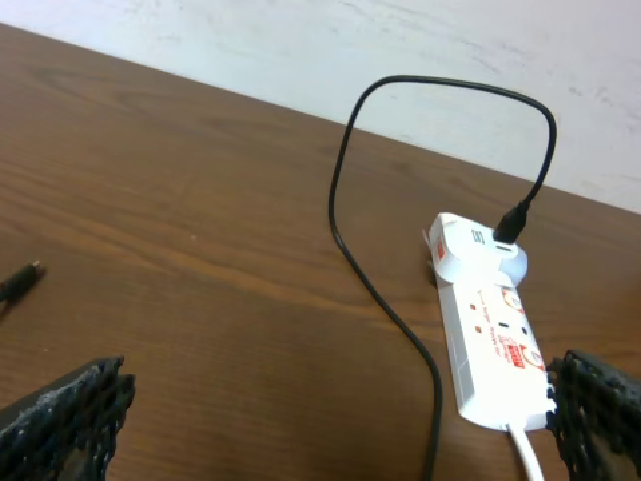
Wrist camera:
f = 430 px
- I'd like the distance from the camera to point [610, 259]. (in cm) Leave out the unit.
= 47.5
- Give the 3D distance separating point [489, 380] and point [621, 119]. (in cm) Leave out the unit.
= 47.6
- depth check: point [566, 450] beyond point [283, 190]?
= no
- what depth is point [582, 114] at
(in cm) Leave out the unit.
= 55.4
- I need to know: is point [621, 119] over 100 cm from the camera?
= no
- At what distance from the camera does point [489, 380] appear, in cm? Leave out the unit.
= 26.5
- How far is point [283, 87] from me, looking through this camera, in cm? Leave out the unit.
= 57.2
